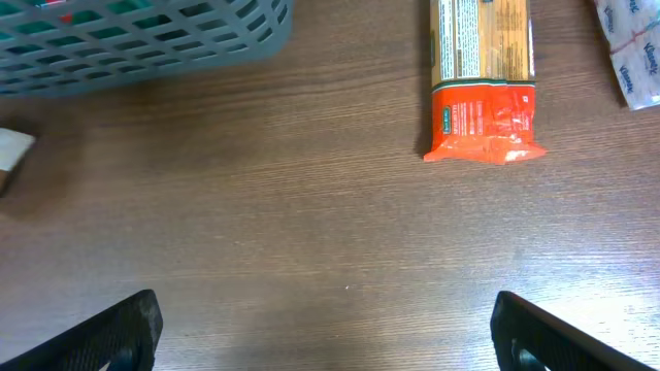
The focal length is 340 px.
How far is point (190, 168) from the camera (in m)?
0.361
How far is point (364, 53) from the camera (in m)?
0.339
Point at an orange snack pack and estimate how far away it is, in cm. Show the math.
Pixel: (482, 58)
Endpoints: (432, 81), (533, 81)
Size in pixels = 533 − 432 = 101 px
True size ≈ 8.5 cm
Distance = focal length × true size / size in pixels = 340 × 8.5 / 101 = 28.6 cm
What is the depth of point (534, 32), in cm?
31.3
